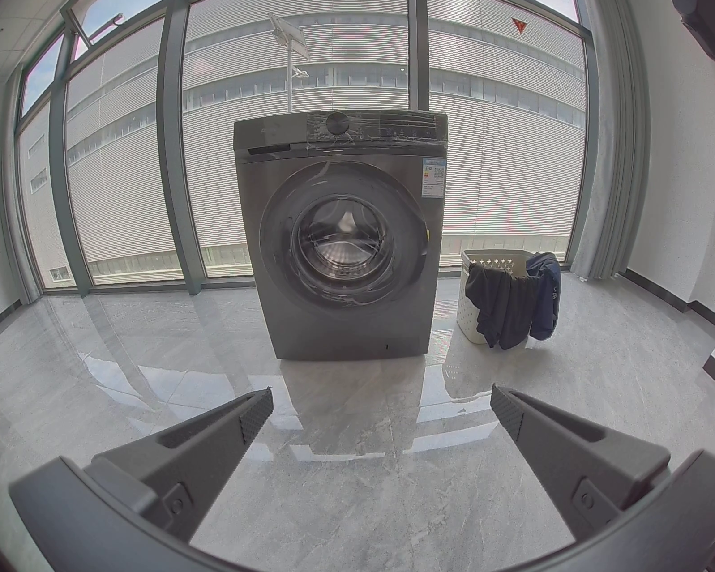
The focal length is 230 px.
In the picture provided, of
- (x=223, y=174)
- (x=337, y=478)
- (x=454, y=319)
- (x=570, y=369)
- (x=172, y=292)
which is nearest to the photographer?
(x=337, y=478)

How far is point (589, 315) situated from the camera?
3.217ft

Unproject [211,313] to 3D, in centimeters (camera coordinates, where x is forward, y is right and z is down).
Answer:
(123.2, -84.6, 16.2)

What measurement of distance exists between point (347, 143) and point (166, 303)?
1579 mm

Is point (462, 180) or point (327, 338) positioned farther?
point (462, 180)

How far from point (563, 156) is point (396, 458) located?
7.027 ft

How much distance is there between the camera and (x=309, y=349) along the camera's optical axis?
855 mm

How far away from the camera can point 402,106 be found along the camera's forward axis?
1.08m

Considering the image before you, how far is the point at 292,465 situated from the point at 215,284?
1354 millimetres

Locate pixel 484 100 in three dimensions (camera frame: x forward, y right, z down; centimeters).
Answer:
(106.7, 77.7, -116.1)

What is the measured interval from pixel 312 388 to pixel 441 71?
5.776ft

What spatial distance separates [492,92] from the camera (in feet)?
3.40

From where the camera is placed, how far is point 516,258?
973mm

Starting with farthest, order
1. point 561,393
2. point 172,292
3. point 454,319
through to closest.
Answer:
point 172,292
point 454,319
point 561,393

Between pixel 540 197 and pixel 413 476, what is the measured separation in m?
1.89

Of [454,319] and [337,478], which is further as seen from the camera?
[454,319]

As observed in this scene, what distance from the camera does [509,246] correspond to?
1.54 metres

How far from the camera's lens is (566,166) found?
48.77 inches

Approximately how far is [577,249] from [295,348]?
6.873ft

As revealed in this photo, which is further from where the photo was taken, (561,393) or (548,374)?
(548,374)

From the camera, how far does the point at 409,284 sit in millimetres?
718

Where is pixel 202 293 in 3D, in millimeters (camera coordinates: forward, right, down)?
(1461, -1076, 60)

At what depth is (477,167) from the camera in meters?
1.28
